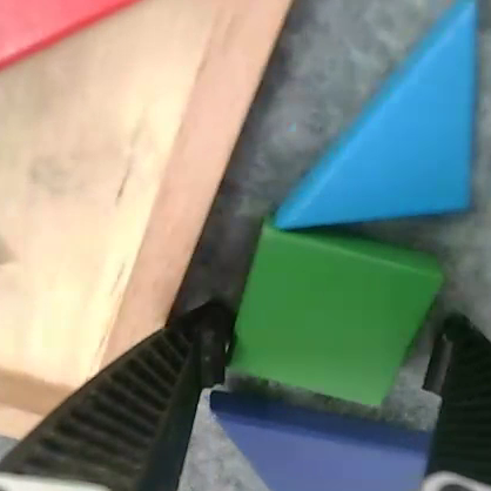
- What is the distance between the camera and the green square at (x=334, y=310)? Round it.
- I'd say 11 cm.
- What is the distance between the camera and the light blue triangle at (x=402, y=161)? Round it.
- I'd say 10 cm.
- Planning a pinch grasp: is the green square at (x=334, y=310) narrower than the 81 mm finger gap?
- yes
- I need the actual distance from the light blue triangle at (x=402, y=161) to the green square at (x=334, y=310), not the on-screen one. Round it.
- It comes to 3 cm.
